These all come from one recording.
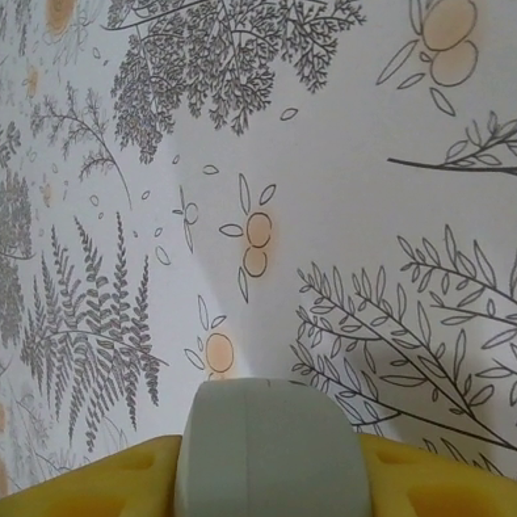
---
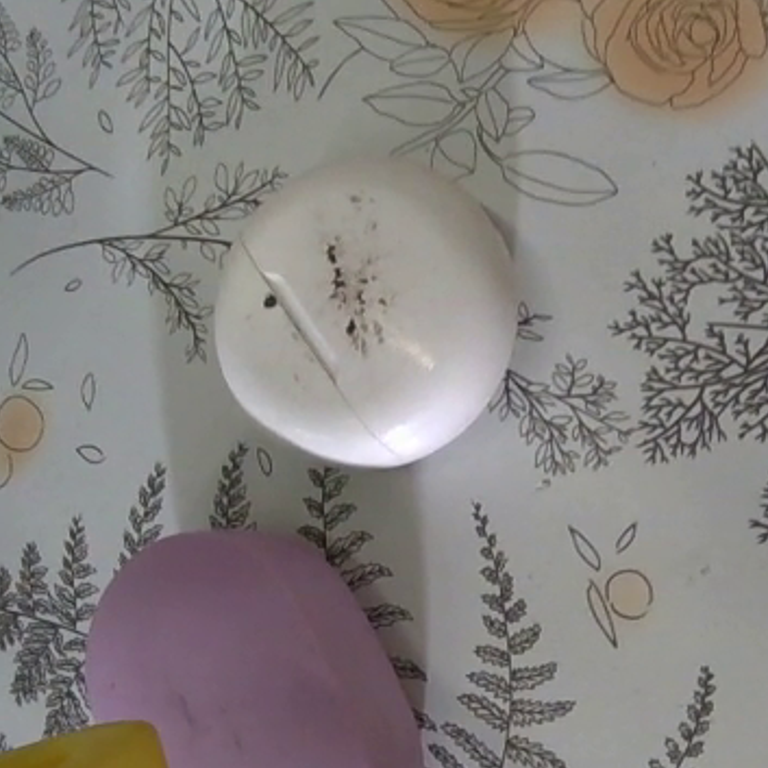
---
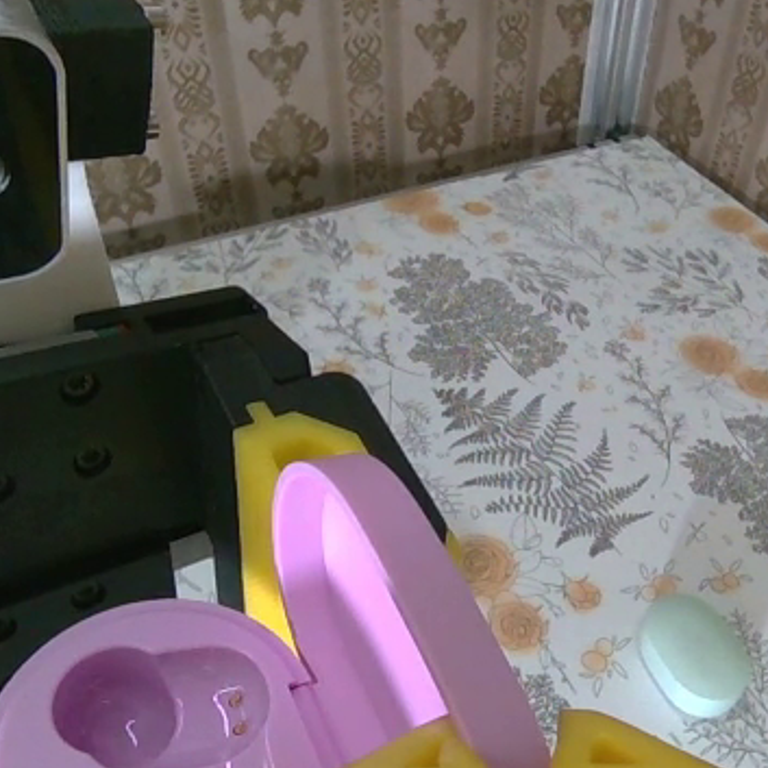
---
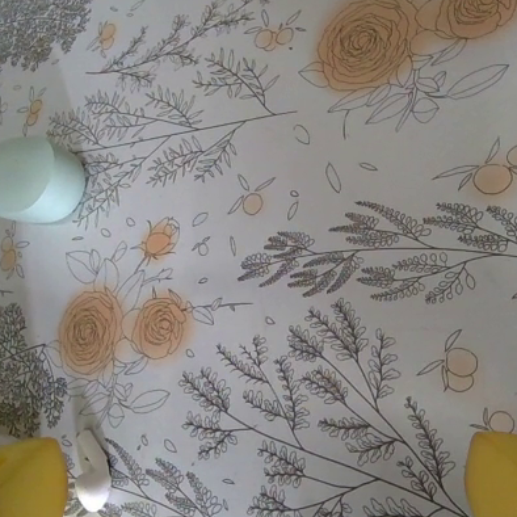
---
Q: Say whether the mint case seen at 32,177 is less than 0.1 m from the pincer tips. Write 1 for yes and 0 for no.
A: 0
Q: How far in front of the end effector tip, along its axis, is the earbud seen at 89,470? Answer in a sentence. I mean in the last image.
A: Along the tool axis, the earbud seen at 89,470 sits beyond the tool tip by 0.089 m.
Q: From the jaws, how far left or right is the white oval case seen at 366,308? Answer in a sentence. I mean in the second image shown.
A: To be in line with the white oval case seen at 366,308, the fingertips should slide 0.021 m to the left.
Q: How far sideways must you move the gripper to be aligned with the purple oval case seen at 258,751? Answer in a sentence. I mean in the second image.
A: Laterally, the purple oval case seen at 258,751 lies away from the gripper tips by 0.036 m to the left.
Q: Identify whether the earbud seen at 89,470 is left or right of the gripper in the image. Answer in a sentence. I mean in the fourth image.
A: The side of the gripper that the earbud seen at 89,470 is on is the left.
